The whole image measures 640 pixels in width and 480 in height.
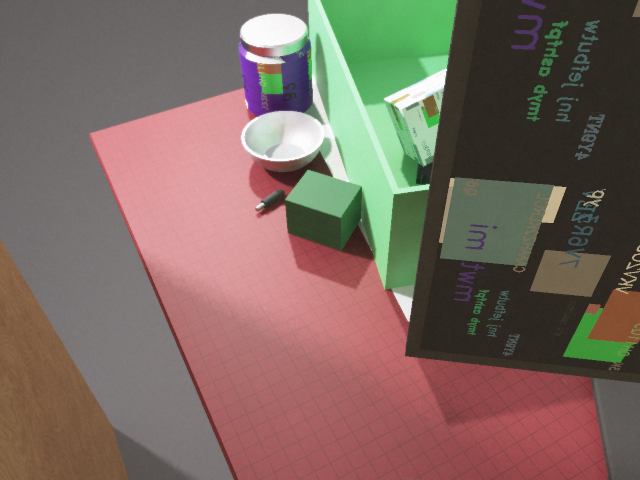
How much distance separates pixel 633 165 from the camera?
271mm

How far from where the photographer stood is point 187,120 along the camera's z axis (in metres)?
0.75

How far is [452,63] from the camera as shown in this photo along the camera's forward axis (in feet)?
0.82

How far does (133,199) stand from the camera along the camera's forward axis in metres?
0.65

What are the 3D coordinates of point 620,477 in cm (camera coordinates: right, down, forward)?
(21.3, 16.8, 42.3)

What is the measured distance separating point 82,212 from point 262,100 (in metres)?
1.05

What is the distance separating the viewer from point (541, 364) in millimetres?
395

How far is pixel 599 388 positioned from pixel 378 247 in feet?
0.71

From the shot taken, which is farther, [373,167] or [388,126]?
[388,126]

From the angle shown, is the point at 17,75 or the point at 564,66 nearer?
the point at 564,66

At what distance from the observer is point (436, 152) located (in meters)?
0.28

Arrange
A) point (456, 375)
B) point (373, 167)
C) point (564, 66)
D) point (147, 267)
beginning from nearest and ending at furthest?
point (564, 66)
point (456, 375)
point (373, 167)
point (147, 267)

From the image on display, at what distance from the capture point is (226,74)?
2063 millimetres

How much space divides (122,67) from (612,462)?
2061mm

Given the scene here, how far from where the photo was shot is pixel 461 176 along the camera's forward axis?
0.29 meters

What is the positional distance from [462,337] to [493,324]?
0.02 m

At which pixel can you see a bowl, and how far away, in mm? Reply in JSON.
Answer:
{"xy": [283, 140], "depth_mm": 706}

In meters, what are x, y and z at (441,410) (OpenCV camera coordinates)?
(0.096, 0.135, 0.472)

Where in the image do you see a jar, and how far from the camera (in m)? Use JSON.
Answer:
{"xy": [276, 64], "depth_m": 0.681}
